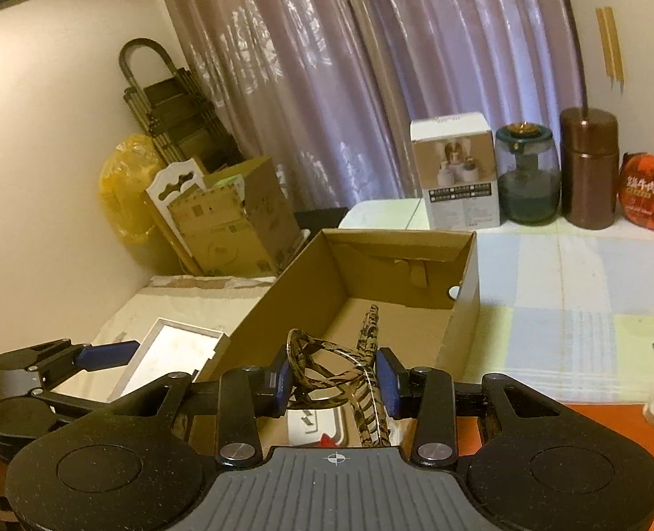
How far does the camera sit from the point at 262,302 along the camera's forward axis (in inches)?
15.06

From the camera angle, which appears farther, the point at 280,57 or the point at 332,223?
the point at 332,223

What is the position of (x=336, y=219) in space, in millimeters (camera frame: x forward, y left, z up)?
(1754, -49, 243)

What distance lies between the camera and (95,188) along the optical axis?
4.173 ft

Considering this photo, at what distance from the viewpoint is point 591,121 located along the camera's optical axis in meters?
0.36

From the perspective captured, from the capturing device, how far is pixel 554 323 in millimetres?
355

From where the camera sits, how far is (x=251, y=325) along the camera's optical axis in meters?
0.37

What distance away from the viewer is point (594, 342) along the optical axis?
30.6cm

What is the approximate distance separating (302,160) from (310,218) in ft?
1.05

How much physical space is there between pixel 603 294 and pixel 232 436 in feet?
1.63

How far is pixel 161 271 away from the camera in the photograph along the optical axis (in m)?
1.59

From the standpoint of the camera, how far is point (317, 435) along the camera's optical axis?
0.32 metres

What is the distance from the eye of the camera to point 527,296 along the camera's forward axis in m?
0.41

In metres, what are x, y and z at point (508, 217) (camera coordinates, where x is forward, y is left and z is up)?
(0.549, -0.330, 0.090)

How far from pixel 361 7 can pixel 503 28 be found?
1.854 ft

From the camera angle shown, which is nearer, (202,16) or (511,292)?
(511,292)

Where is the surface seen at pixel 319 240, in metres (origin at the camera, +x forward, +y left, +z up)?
(0.460, 0.010, 0.034)

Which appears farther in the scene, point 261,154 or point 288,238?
point 261,154

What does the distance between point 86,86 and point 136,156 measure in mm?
512

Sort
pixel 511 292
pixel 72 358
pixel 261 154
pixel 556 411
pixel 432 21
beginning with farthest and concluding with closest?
1. pixel 261 154
2. pixel 432 21
3. pixel 511 292
4. pixel 72 358
5. pixel 556 411

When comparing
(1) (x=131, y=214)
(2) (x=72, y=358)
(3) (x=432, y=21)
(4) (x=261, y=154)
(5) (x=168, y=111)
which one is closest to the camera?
(2) (x=72, y=358)

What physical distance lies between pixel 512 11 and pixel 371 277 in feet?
4.01

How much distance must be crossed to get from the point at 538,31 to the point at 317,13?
0.94m
